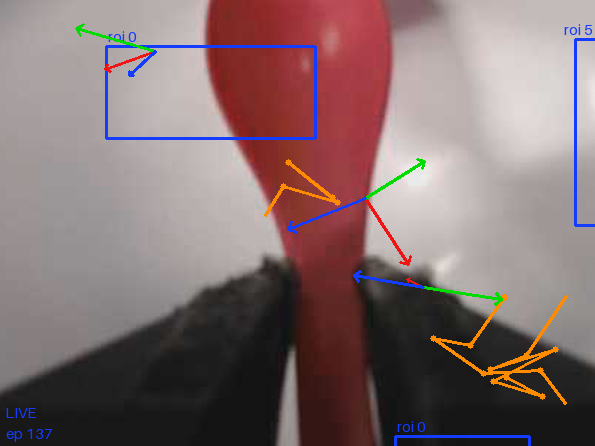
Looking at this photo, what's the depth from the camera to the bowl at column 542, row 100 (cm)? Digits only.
19.9
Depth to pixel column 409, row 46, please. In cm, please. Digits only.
21.4
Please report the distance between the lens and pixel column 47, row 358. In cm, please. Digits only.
20.9
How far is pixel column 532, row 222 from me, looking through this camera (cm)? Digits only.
20.6
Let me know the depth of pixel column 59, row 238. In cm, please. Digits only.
22.0
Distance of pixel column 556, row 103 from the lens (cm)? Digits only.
19.6
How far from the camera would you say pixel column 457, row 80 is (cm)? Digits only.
21.3
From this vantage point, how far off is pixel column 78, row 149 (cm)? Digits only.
22.2
